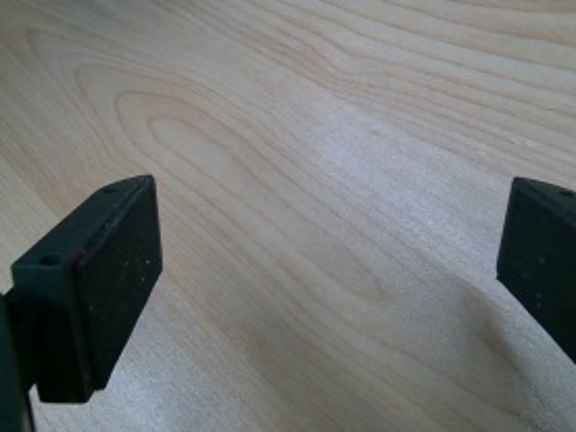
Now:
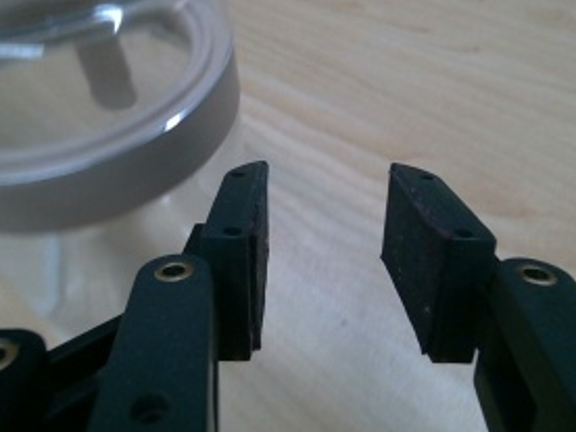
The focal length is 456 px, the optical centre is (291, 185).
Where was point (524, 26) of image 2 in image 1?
out of view
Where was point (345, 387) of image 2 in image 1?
[375, 190]
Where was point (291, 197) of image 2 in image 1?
[320, 22]
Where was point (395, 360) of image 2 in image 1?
[432, 162]
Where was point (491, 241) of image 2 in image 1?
on the gripper
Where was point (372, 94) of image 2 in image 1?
out of view
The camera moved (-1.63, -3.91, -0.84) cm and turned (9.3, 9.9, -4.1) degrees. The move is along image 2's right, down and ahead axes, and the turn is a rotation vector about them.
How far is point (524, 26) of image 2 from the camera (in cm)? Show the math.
Same point in image 1: out of view, so can't triangulate
Depth by eye ≈ 27.7 cm
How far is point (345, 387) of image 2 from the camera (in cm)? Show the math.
Same point in image 1: (375, 190)
Lens distortion: small
With the camera's turn undone = (375, 190) rotated by (-9.3, -9.9, 4.1) degrees = (293, 267)
Shift in y = 267 - 387 = -120 px
Pixels from centre = 267 - 185 = 82 px
Depth = (focal length * move down - pixels from centre * move ahead) / shift = (456 * (-3.91) - 82 * (-0.84)) / (-120) = (-1782.96 - (-68.88)) / (-120) = -1714.08 / (-120) = 14.3 cm
